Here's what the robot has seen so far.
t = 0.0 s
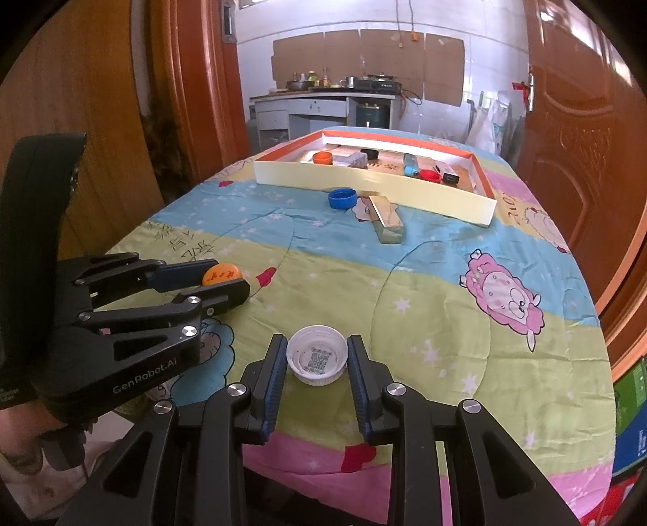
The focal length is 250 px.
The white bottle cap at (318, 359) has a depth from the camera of 12 cm.
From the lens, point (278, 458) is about 9 cm away.
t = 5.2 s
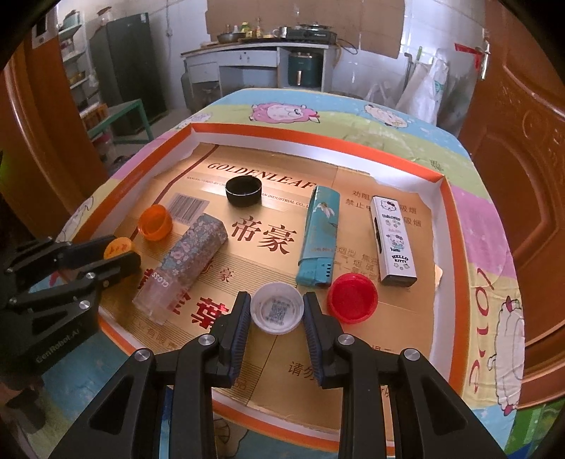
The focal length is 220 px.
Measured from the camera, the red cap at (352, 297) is 12 cm away.
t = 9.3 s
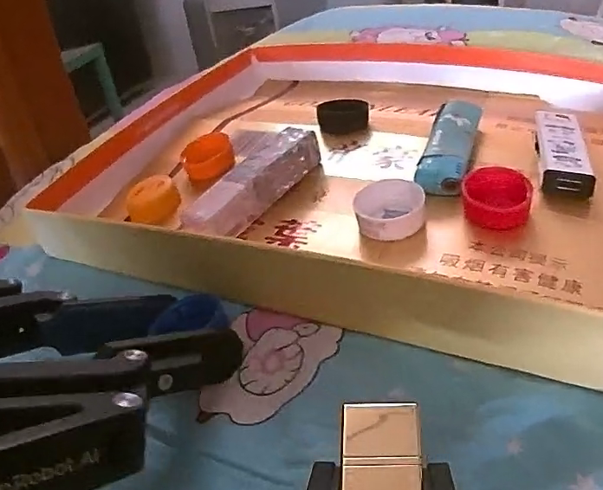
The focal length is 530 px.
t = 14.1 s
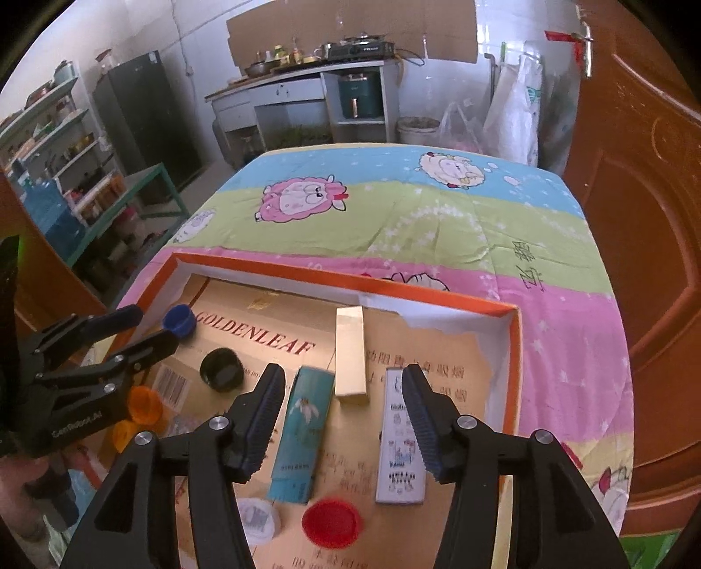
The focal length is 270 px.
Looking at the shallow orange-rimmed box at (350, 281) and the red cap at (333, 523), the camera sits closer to the red cap.
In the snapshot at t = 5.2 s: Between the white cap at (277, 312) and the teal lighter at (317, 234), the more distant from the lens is the teal lighter.
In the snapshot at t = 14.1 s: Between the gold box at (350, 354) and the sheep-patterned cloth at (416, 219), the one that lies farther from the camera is the sheep-patterned cloth.
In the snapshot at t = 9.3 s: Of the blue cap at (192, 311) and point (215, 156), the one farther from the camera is point (215, 156).
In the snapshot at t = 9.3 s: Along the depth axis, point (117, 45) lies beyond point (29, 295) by 252 cm.
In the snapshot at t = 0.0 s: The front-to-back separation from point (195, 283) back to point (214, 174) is 21 cm.
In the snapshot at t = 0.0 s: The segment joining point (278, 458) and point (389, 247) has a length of 17 cm.
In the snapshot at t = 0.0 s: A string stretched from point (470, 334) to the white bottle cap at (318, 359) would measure 10 cm.
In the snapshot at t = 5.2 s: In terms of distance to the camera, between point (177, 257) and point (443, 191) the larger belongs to point (443, 191).
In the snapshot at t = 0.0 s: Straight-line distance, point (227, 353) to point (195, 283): 6 cm.
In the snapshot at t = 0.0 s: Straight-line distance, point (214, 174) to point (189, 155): 6 cm.
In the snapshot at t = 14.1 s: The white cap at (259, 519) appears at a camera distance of 11 cm.
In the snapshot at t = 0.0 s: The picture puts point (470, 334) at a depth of 13 cm.
